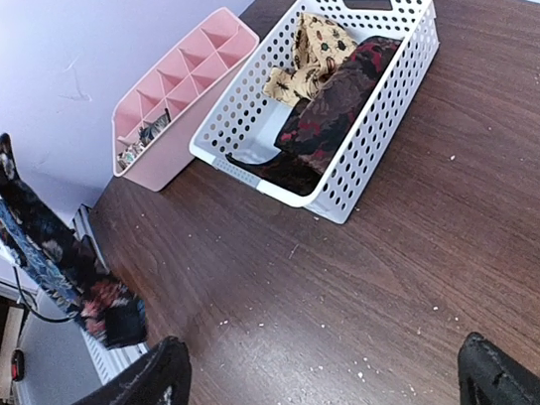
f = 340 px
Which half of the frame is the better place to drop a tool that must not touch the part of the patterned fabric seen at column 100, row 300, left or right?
right
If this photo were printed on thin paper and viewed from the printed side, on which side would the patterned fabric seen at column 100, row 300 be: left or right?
left
